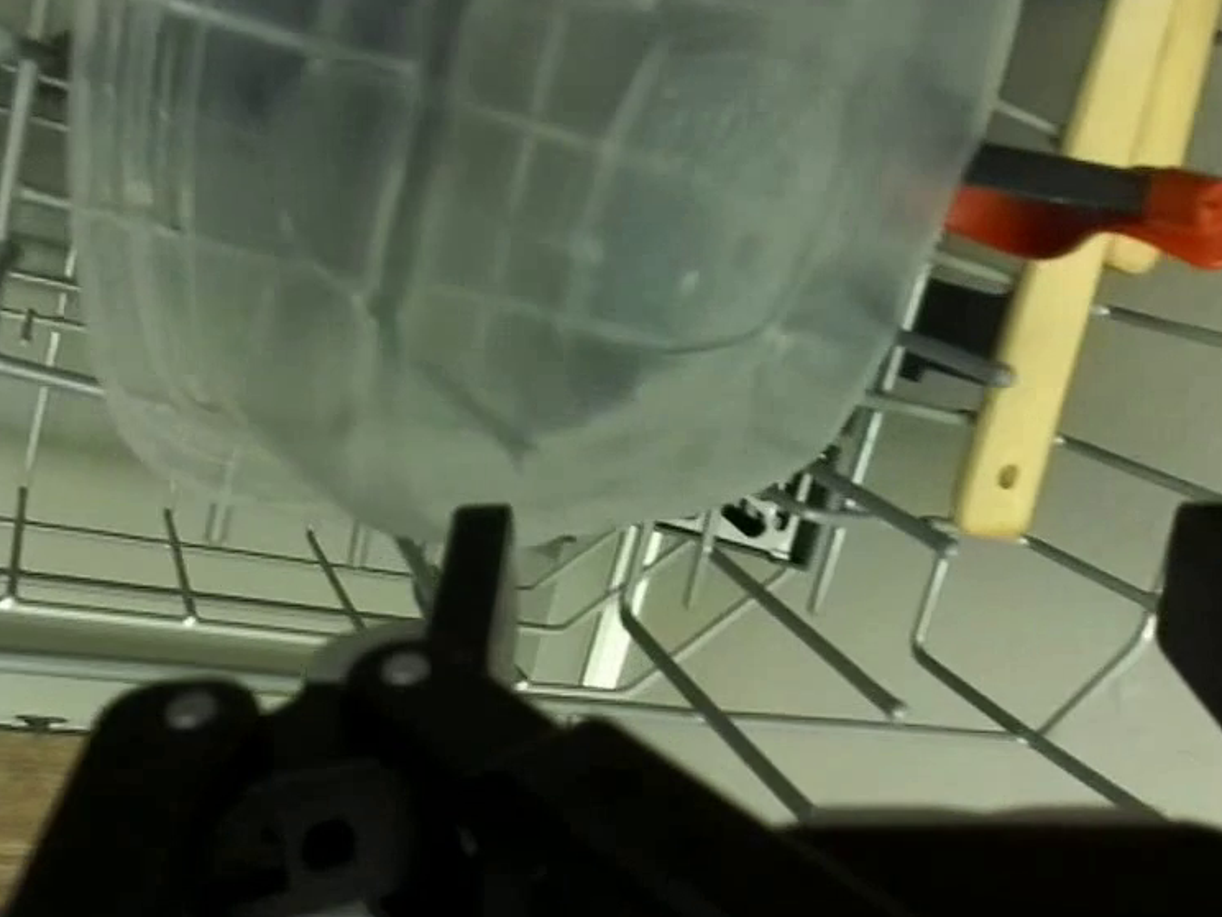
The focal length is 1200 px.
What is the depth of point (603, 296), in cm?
20.3
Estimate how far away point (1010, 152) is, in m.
0.252
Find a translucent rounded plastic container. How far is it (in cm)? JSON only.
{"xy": [551, 211], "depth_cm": 19.4}
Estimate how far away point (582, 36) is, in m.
0.183
